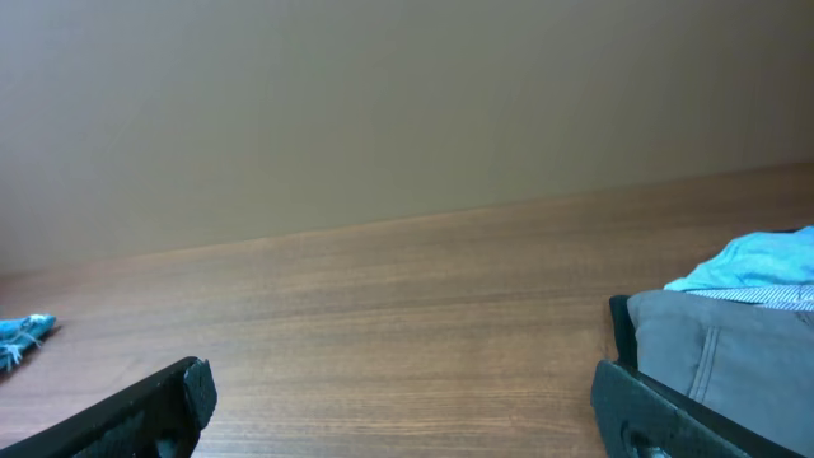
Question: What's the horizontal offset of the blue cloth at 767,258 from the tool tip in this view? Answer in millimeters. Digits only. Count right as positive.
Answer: 308

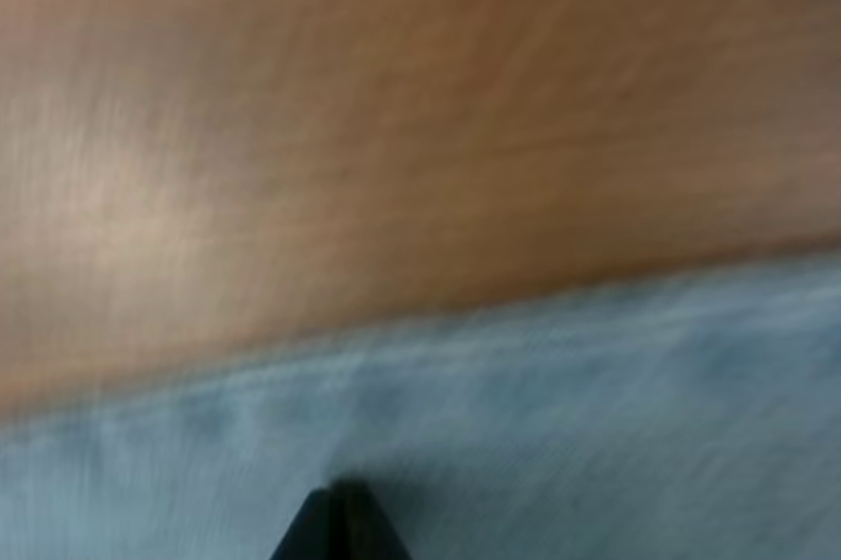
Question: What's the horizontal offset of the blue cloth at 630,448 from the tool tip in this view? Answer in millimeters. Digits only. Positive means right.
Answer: 42

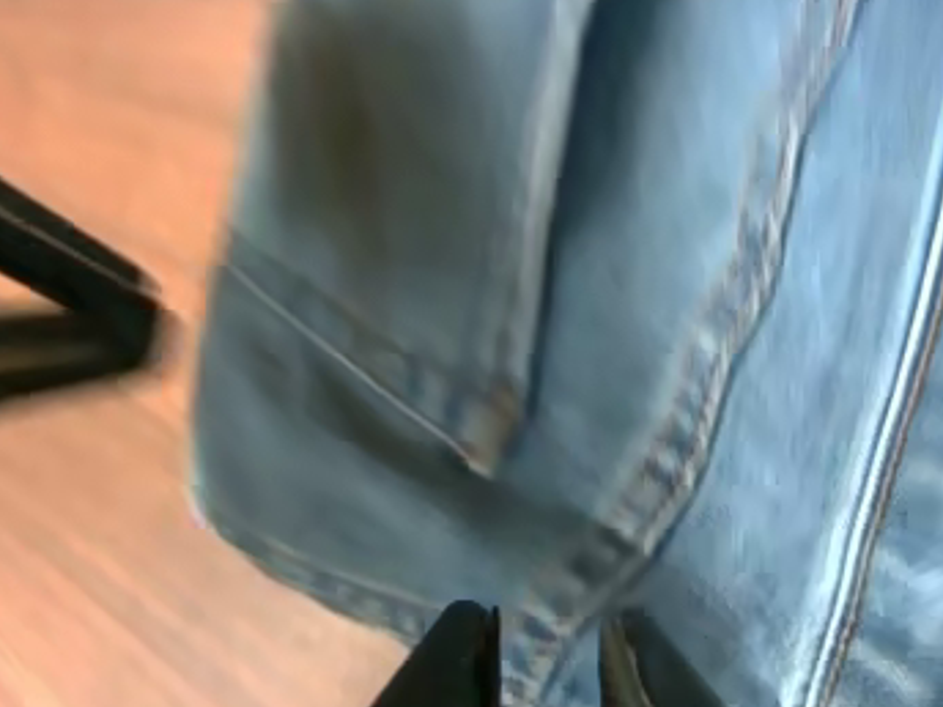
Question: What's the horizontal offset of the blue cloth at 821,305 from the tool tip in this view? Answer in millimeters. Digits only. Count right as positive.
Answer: 57

